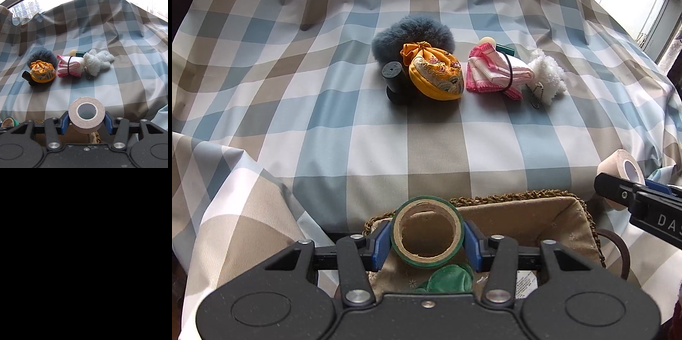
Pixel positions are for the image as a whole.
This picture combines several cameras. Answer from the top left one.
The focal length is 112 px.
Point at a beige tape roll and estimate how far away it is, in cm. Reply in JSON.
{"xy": [86, 122], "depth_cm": 12.8}
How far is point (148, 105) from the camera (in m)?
0.229
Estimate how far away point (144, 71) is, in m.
0.290
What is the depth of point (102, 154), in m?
0.054
